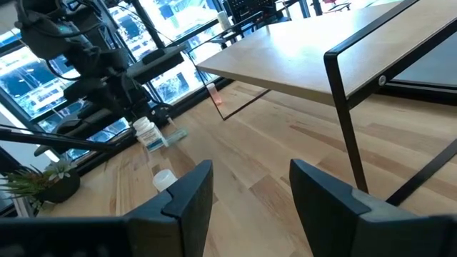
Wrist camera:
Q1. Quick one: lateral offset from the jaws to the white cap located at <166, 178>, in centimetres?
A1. left 11.3

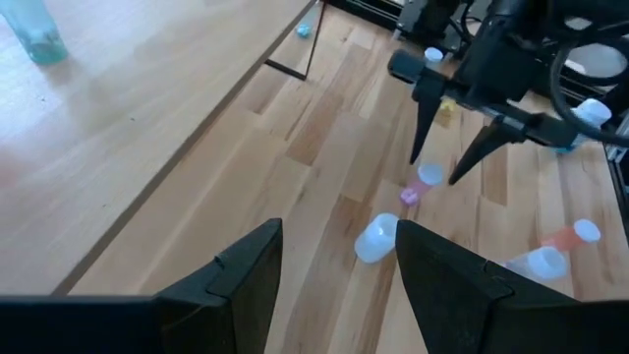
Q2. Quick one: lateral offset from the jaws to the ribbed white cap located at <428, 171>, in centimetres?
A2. right 11.4

